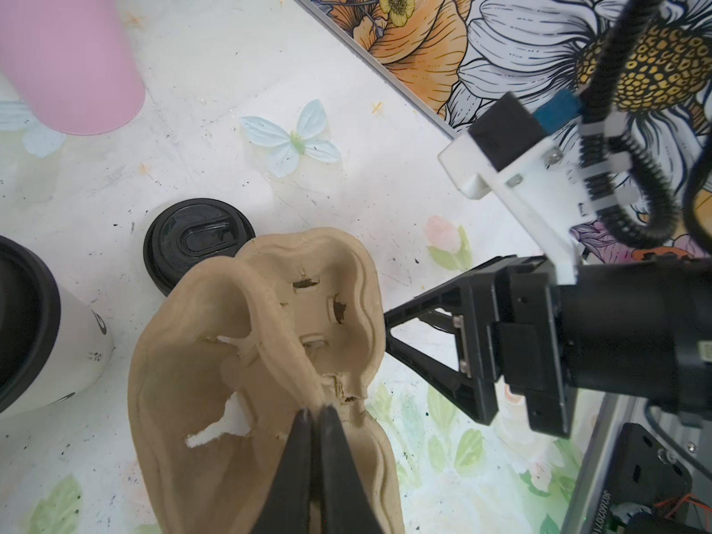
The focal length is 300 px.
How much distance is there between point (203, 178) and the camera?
282mm

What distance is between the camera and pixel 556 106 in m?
0.157

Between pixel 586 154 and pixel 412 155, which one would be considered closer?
pixel 586 154

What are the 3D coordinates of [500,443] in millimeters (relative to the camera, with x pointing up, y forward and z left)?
(-150, 299, -129)

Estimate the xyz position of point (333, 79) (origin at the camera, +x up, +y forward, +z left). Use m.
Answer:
(0.228, 0.381, 0.031)

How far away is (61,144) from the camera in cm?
24.6

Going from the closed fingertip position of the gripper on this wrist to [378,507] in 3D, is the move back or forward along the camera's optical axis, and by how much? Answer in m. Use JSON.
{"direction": "back", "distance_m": 0.032}

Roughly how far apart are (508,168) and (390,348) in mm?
116

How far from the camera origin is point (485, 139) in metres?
0.168

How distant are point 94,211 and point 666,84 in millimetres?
564

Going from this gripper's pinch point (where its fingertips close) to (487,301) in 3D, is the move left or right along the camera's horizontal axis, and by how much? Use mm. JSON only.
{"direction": "right", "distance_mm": 72}

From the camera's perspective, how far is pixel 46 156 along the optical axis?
0.239m

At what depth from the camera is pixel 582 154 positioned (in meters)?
0.160

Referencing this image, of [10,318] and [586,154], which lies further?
[586,154]

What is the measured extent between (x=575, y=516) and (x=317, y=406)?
330 mm

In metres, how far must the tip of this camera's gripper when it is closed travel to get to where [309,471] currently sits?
0.024

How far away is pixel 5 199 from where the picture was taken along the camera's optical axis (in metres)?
0.218

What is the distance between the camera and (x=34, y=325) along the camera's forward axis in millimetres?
119

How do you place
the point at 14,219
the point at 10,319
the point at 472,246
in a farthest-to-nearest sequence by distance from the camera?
the point at 472,246, the point at 14,219, the point at 10,319

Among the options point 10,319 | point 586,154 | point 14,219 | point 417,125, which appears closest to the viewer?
point 10,319

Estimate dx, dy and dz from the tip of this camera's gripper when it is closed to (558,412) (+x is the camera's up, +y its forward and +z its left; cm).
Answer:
(-0.7, 4.1, -9.4)

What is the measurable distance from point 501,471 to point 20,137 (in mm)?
524

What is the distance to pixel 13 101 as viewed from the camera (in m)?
0.243

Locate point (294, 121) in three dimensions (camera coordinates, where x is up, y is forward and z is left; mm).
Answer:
(160, 340, 74)

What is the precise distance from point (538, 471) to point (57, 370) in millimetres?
379

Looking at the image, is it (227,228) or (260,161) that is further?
(260,161)

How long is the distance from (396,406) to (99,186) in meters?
0.330
